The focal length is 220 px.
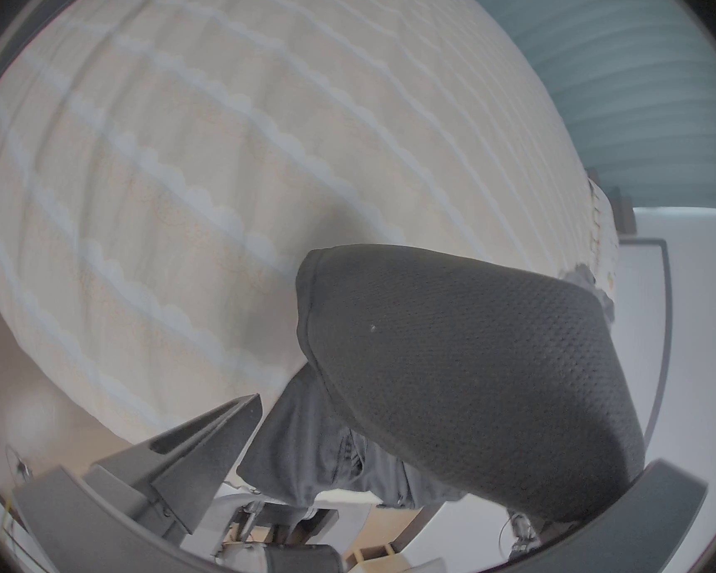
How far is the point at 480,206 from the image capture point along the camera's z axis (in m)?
0.247

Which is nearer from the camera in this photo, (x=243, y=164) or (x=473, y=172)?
(x=243, y=164)

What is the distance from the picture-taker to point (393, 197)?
18.8cm

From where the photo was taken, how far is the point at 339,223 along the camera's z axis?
167mm

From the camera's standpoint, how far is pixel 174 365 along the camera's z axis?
0.118 meters

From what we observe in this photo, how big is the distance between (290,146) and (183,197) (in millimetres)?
87

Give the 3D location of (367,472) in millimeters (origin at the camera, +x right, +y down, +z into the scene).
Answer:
(10, 196, 182)

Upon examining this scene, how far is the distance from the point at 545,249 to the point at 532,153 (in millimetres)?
215

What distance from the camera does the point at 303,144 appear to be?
0.151 metres

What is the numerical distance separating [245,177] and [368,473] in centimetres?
29.5

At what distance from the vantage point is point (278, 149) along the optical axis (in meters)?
0.143

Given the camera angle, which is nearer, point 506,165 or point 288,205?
point 288,205

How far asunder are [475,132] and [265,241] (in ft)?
1.030

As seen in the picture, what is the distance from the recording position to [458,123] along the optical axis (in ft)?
0.751

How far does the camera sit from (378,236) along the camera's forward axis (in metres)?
0.183

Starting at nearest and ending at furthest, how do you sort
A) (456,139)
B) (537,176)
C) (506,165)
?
1. (456,139)
2. (506,165)
3. (537,176)

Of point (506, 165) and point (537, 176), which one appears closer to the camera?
point (506, 165)

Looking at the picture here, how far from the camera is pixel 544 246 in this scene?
1.175ft

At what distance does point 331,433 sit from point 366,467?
0.068m

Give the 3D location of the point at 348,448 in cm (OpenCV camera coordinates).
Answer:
(-0.9, 15.2, 17.2)

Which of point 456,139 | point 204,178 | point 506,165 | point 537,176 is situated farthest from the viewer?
point 537,176

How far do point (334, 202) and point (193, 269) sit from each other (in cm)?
11.4

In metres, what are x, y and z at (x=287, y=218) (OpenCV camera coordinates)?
(-0.051, -0.050, 0.150)
